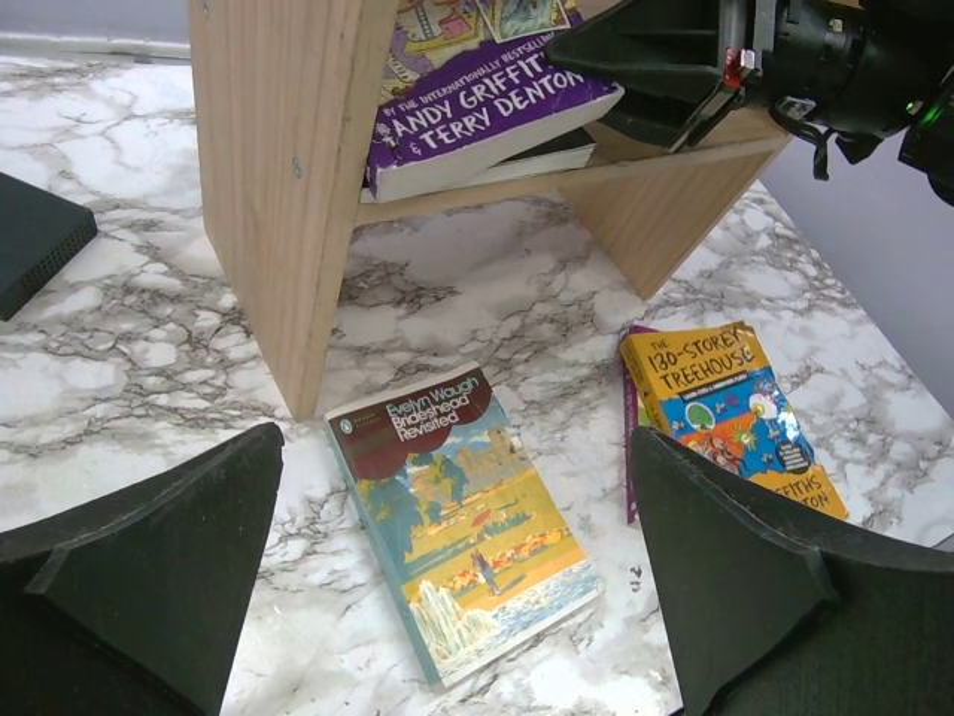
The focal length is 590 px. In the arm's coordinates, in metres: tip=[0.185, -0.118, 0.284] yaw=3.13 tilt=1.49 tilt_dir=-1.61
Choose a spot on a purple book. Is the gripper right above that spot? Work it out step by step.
Purple book: at (495, 100)
Where the gripper would land: (334, 636)
Error right in the picture ≈ 0.018 m
Error up in the picture ≈ 0.184 m
Picture right, in the arm's axes = (cos(yaw), sin(yaw)) = (cos(3.13), sin(3.13)) = (-1.000, 0.012)
Picture up, in the arm's axes = (-sin(yaw), cos(yaw)) = (-0.012, -1.000)
Move = error right · picture right + error up · picture up = 0.018 · (-1.000, 0.012) + 0.184 · (-0.012, -1.000) = (-0.020, -0.184) m
New position = tip + move = (0.185, -0.118) + (-0.020, -0.184) = (0.165, -0.302) m
Distance to move = √((-0.020)² + (-0.184)²) = 0.185 m
Lined up (within 0.02 m)? 0.185 ≥ 0.02, so no
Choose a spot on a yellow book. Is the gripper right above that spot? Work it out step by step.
Yellow book: at (710, 394)
Where the gripper would land: (334, 636)
Error right in the picture ≈ 0.294 m
Error up in the picture ≈ 0.205 m
Picture right, in the arm's axes = (cos(yaw), sin(yaw)) = (cos(3.13), sin(3.13)) = (-1.000, 0.012)
Picture up, in the arm's axes = (-sin(yaw), cos(yaw)) = (-0.012, -1.000)
Move = error right · picture right + error up · picture up = 0.294 · (-1.000, 0.012) + 0.205 · (-0.012, -1.000) = (-0.296, -0.201) m
New position = tip + move = (0.185, -0.118) + (-0.296, -0.201) = (-0.111, -0.319) m
Distance to move = √((-0.296)² + (-0.201)²) = 0.358 m
Lined up (within 0.02 m)? 0.358 ≥ 0.02, so no
